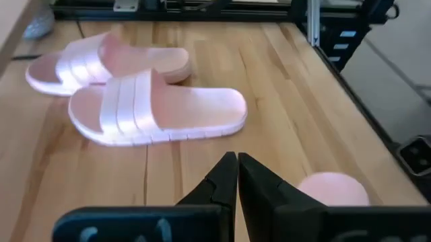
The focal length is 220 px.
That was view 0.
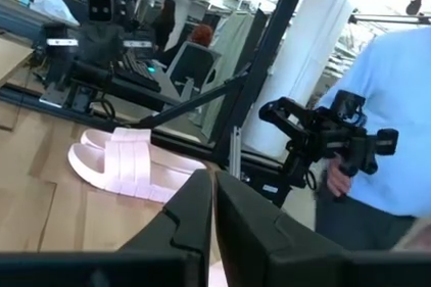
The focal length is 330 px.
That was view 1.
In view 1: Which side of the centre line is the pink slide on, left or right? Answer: left
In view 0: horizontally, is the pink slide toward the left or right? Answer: left
